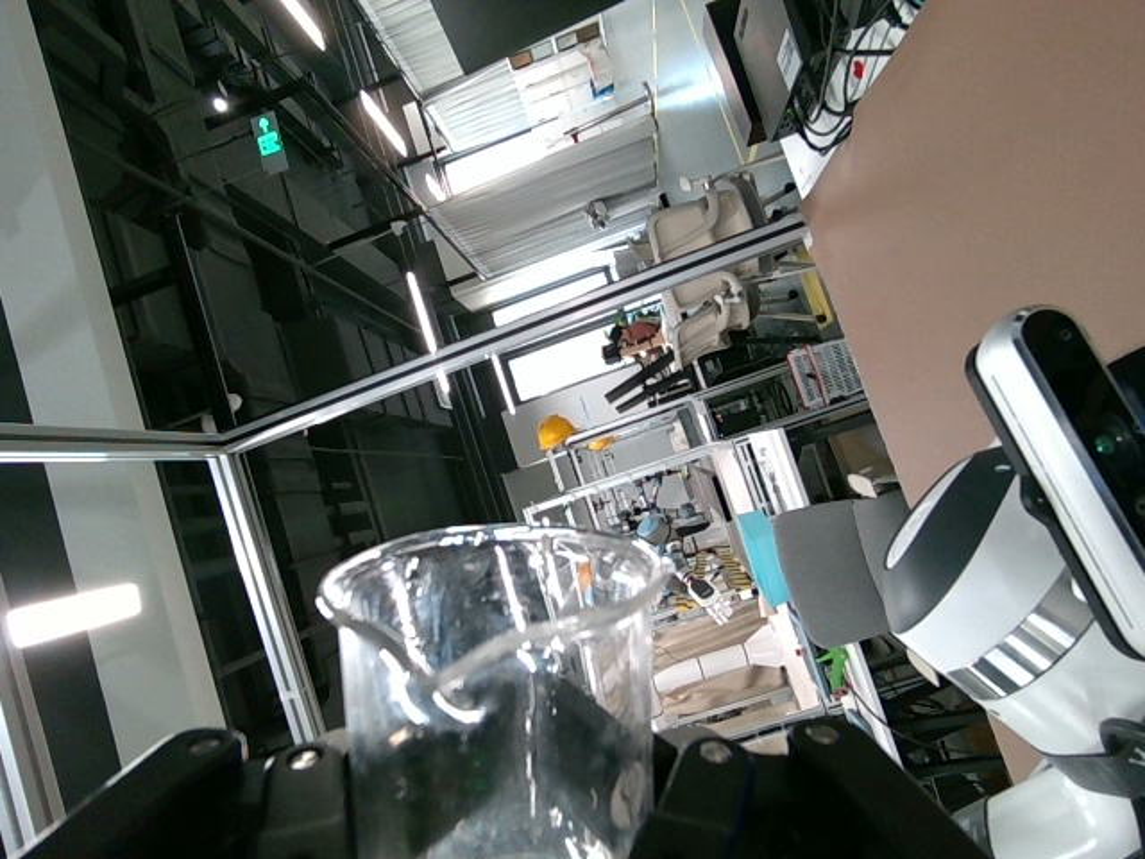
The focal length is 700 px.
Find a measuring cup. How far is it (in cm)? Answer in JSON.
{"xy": [487, 689], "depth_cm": 9.7}
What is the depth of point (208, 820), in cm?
9.6
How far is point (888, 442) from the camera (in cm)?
118.0
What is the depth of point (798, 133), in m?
1.016
